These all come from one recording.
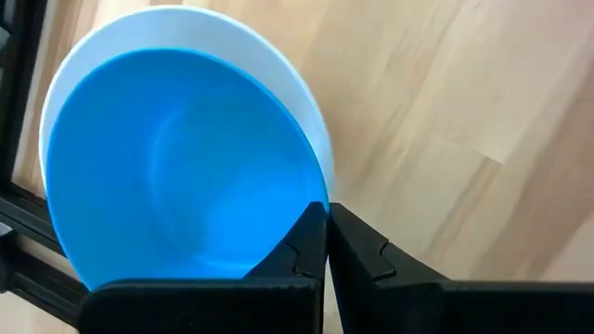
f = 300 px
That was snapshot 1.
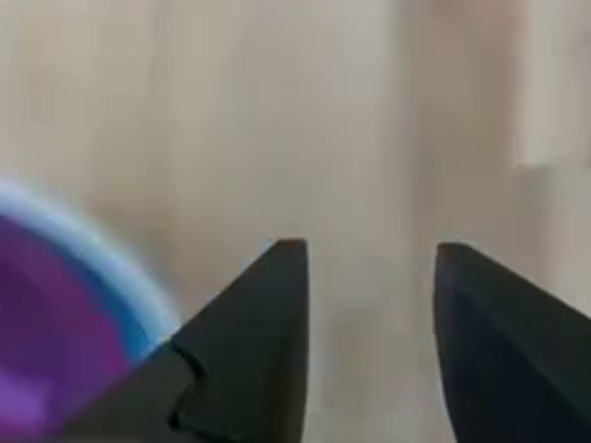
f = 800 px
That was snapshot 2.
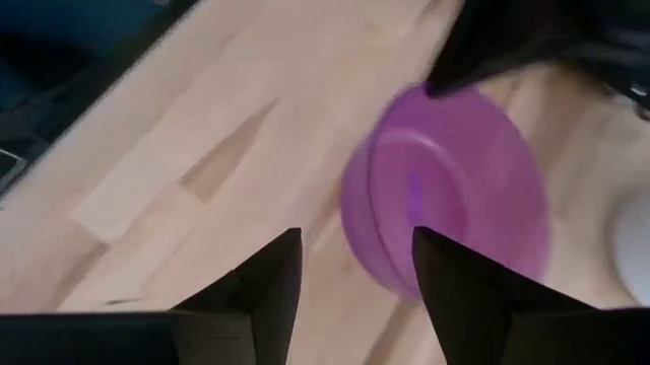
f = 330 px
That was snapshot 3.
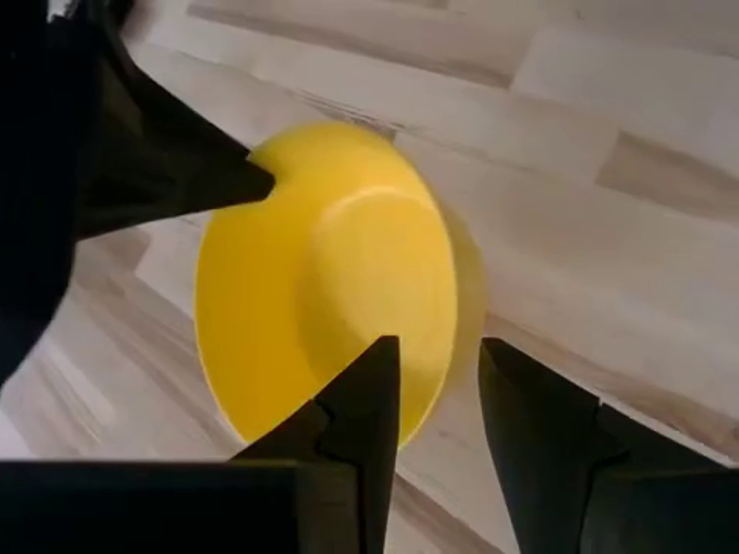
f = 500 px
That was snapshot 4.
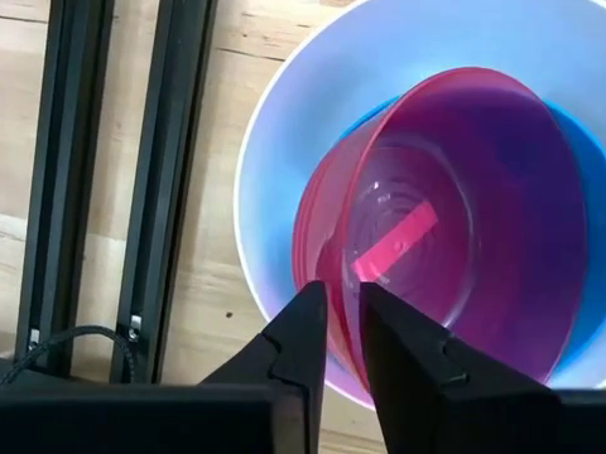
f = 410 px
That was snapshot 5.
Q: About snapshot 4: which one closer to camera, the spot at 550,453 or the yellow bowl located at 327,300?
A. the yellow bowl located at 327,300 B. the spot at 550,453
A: B
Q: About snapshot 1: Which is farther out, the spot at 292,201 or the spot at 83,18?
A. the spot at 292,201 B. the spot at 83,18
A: B
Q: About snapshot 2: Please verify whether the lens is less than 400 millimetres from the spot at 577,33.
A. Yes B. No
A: A
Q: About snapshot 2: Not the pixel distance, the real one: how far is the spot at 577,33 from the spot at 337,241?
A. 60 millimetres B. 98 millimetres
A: B
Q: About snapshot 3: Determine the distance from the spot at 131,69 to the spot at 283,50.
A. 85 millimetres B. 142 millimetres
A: B
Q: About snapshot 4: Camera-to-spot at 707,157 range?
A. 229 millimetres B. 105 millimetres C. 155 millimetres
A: A
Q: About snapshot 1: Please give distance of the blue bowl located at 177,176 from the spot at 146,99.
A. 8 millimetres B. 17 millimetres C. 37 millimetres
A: C
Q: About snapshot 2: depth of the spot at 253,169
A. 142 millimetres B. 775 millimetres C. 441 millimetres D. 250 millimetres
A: D
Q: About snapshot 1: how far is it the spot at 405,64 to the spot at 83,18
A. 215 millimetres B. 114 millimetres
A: A
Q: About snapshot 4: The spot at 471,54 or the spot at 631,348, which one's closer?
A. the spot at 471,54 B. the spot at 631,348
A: B
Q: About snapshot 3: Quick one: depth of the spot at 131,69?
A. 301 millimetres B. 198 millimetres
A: A
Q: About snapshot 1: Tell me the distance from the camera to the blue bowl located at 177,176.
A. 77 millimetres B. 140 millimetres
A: B
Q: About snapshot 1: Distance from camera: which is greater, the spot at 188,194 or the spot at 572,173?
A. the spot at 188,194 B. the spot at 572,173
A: B
